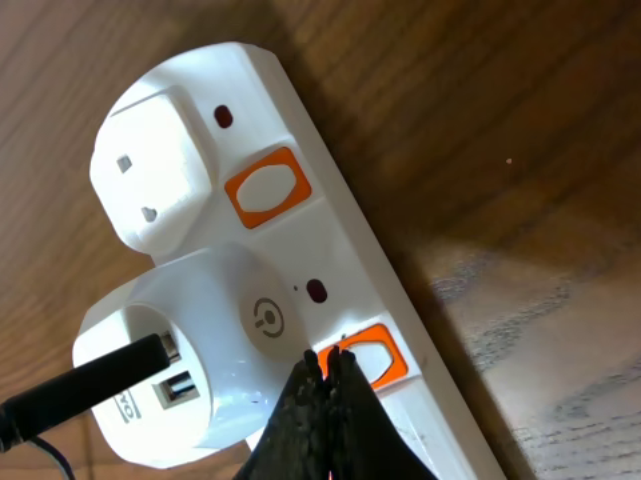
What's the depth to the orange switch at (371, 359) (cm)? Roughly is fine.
12 cm
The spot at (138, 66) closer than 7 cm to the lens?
No
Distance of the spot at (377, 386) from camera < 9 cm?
No
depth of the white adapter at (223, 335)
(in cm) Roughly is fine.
9 cm
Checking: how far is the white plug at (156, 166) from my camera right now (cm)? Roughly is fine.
13 cm
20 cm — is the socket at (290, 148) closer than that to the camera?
Yes
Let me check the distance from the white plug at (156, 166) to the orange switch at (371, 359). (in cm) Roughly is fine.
8 cm
